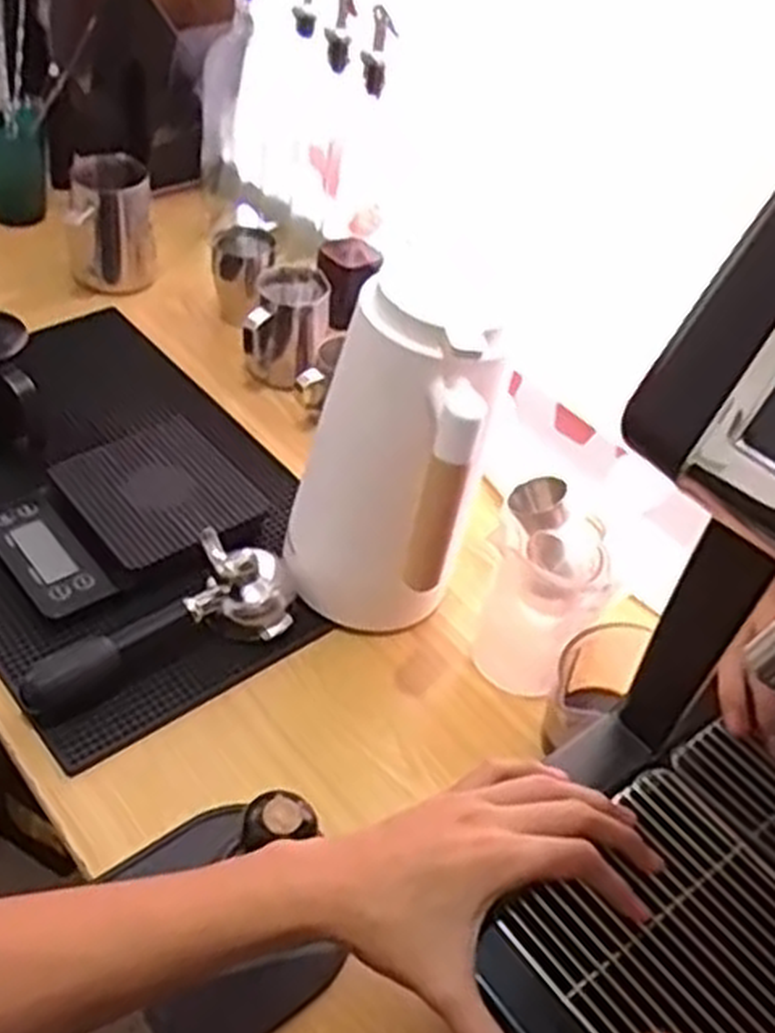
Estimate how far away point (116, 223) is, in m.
0.925
